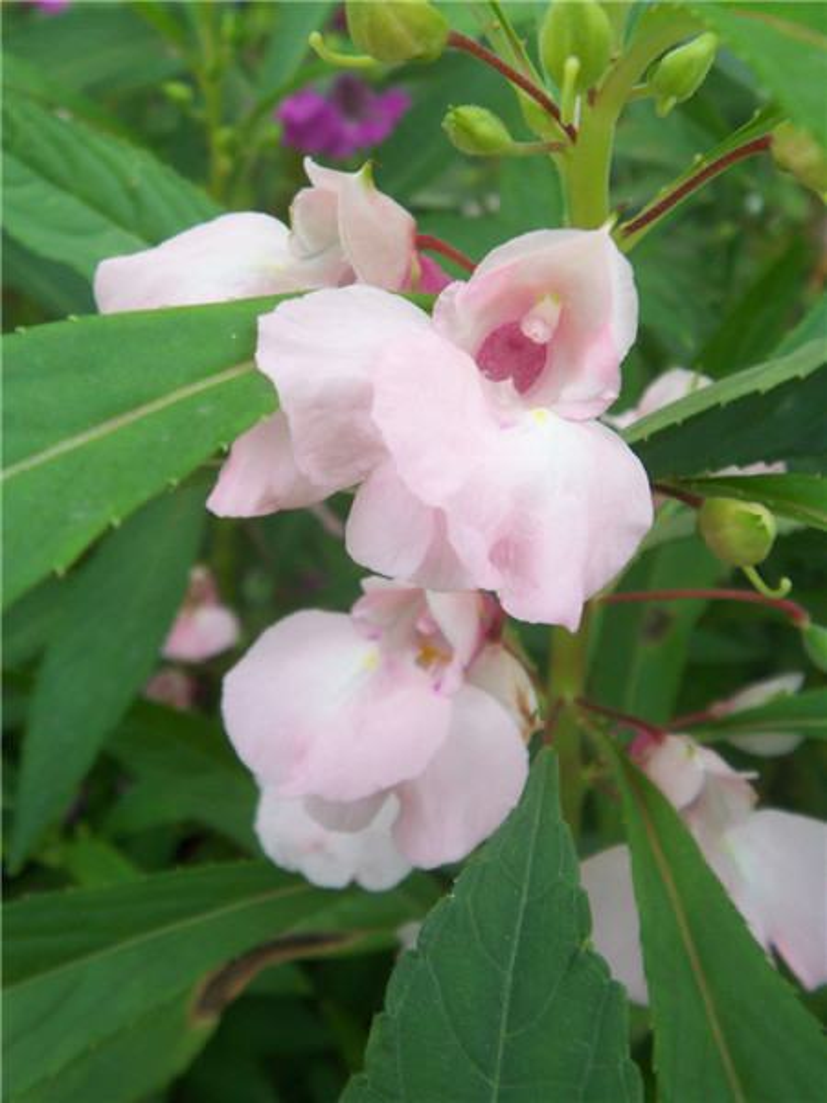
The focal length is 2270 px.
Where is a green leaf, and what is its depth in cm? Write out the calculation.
Pixel: (101, 653)
Edge pixels: (10, 859), (182, 491)
Apparent span = sqrt((182 - 10)^2 + (859 - 491)^2) = 406 px
Real span ≈ 6.0 cm
Depth = focal length * real span / apparent span = 2270 * 6.0 / 406 = 33.5 cm
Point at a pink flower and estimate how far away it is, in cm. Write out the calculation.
Pixel: (464, 431)
Edge pixels: (258, 361), (647, 493)
Apparent span = sqrt((647 - 258)^2 + (493 - 361)^2) = 411 px
Real span ≈ 3.8 cm
Depth = focal length * real span / apparent span = 2270 * 3.8 / 411 = 21.0 cm
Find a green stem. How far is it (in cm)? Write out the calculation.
Pixel: (566, 716)
Edge pixels: (576, 835), (587, 607)
Apparent span = sqrt((587 - 576)^2 + (835 - 607)^2) = 228 px
Real span ≈ 2.8 cm
Depth = focal length * real span / apparent span = 2270 * 2.8 / 228 = 27.9 cm
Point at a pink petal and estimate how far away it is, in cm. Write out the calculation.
Pixel: (331, 710)
Edge pixels: (225, 684), (443, 738)
Apparent span = sqrt((443 - 225)^2 + (738 - 684)^2) = 225 px
Real span ≈ 2.4 cm
Depth = focal length * real span / apparent span = 2270 * 2.4 / 225 = 24.2 cm
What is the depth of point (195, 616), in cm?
40.2
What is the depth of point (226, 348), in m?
0.21
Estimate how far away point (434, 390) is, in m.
0.21
